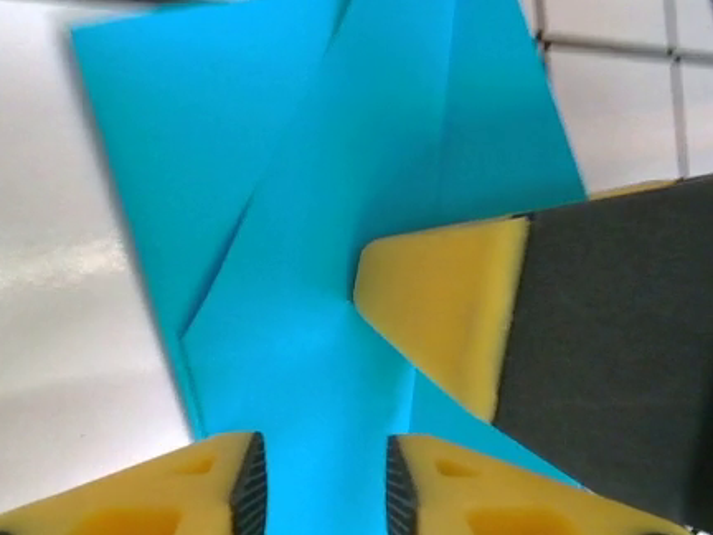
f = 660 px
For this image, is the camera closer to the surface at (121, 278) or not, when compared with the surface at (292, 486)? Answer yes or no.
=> Yes.
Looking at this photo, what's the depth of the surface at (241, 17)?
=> Around 128 millimetres.
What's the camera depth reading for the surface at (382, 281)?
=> Around 133 millimetres.
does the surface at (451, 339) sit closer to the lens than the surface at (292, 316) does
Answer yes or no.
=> Yes.
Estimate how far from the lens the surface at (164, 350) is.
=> Around 127 millimetres.
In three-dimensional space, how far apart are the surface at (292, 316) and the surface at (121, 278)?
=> Around 37 millimetres.
